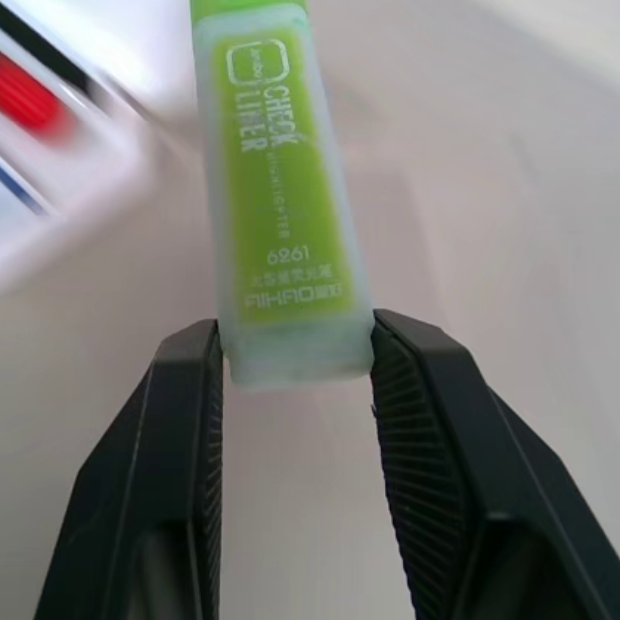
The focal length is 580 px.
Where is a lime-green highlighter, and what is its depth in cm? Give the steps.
Position in the image: (276, 167)
Edge pixels: (208, 161), (336, 149)
Span in the image = sqrt((336 - 208)^2 + (161 - 149)^2) = 129 px
Real span ≈ 2.2 cm
Distance = focal length * real span / span in the image = 580 * 2.2 / 129 = 9.9 cm
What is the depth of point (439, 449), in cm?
6.4
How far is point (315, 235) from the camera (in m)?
0.094
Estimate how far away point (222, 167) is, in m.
0.101
